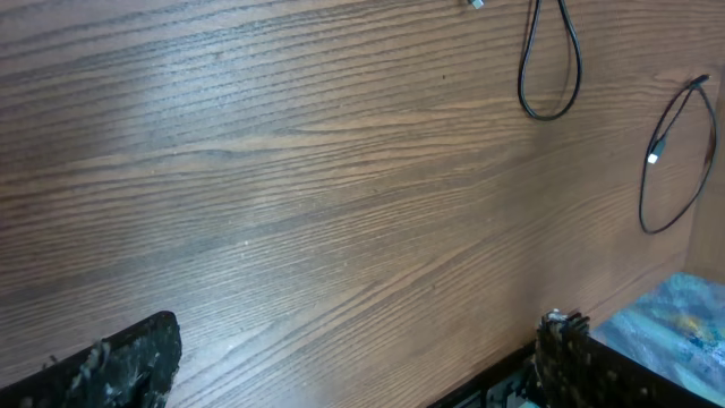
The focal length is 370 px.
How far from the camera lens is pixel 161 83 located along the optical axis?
245mm

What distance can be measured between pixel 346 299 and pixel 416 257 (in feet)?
0.293

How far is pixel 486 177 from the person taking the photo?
424mm

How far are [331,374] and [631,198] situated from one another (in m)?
0.571

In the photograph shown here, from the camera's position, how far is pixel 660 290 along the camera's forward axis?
35.04 inches

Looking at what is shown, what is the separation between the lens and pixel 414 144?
0.362 metres

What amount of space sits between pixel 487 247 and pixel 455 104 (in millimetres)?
183

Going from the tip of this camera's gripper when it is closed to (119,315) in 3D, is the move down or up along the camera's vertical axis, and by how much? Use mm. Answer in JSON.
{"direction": "down", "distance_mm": 47}

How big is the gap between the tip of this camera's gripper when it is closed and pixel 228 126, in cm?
22.3

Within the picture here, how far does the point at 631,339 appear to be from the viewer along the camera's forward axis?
97.7 centimetres

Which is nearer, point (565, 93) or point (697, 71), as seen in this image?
point (565, 93)

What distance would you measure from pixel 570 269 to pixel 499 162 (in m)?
0.260

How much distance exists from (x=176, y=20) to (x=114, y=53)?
0.143 feet

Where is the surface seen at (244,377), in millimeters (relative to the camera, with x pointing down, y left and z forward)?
(155, 107, 327)

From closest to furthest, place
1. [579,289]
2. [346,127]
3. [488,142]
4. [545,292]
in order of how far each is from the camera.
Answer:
[346,127], [488,142], [545,292], [579,289]

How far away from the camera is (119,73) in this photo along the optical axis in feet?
0.762

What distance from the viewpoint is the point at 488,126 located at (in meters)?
0.408

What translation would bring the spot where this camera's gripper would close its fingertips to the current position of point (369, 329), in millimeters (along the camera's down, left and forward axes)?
(97, -7, 292)

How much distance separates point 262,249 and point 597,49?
19.17 inches

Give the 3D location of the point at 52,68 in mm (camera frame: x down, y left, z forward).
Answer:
(-81, 184, 216)

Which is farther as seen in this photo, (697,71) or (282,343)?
(697,71)

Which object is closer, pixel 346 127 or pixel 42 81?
pixel 42 81

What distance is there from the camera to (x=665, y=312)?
890 millimetres

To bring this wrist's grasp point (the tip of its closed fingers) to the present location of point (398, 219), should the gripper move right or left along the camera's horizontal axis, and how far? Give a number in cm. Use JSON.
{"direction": "right", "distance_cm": 3.5}

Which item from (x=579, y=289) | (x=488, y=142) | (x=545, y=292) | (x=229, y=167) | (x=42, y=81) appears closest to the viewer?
(x=42, y=81)

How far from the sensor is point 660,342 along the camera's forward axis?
91.2 cm

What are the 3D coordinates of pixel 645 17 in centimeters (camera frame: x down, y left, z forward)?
(-26.4, -39.7, 51.4)
